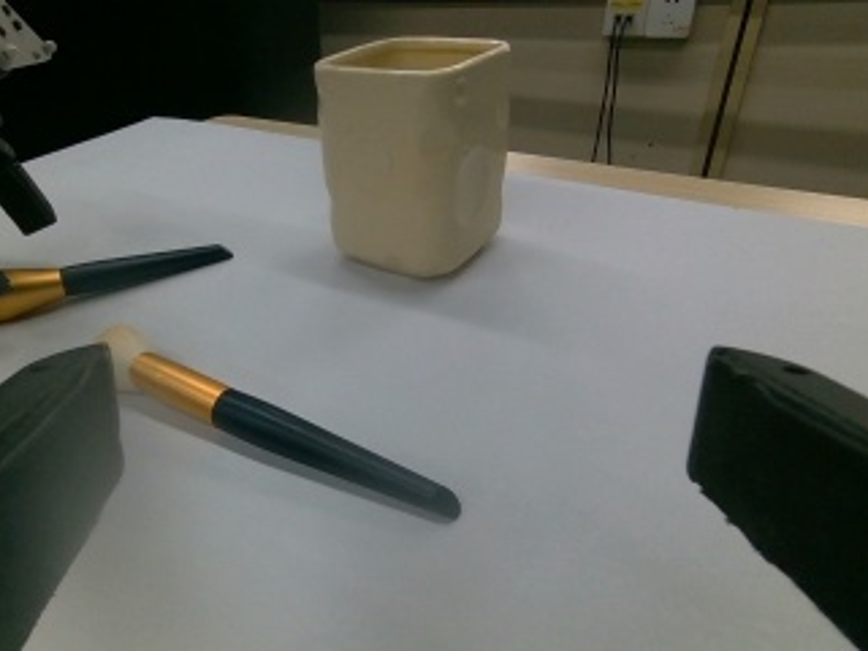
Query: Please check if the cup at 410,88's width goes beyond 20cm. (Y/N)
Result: N
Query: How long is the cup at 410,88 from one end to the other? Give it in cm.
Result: about 13.6cm
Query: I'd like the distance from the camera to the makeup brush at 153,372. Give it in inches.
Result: about 9.6in
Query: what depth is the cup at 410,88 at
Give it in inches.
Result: about 10.2in
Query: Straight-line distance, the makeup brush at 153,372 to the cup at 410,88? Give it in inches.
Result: about 6.5in
